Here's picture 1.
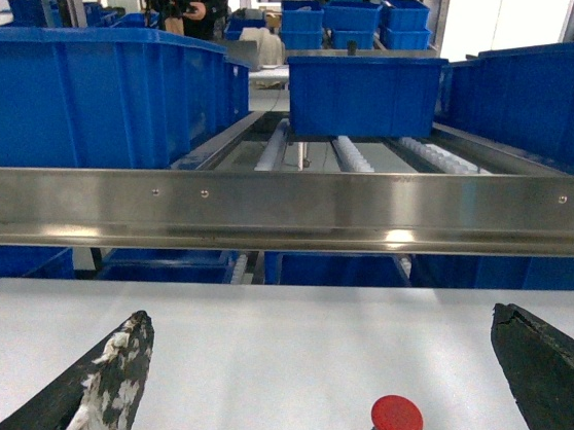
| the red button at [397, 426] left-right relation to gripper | right |
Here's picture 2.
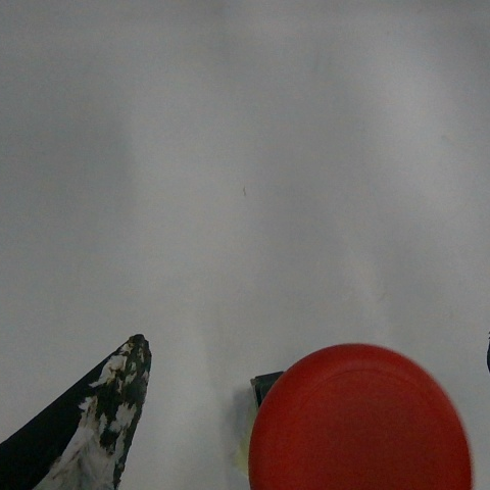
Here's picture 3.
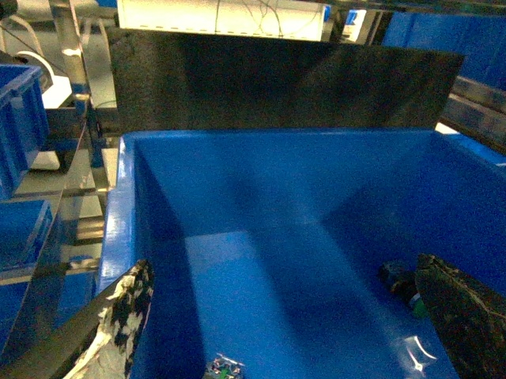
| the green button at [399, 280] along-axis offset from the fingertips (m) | 0.22 |
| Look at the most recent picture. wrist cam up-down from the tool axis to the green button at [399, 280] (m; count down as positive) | +0.23 |
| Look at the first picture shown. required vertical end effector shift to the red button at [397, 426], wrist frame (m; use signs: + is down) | +0.21 |
